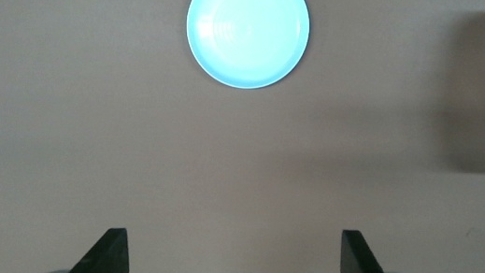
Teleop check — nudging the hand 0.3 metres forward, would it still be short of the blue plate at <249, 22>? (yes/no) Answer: Yes.
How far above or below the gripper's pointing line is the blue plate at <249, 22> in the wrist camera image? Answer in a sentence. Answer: To line the gripper up with the blue plate at <249, 22> in its own frame, it must move 0.166 metres up.
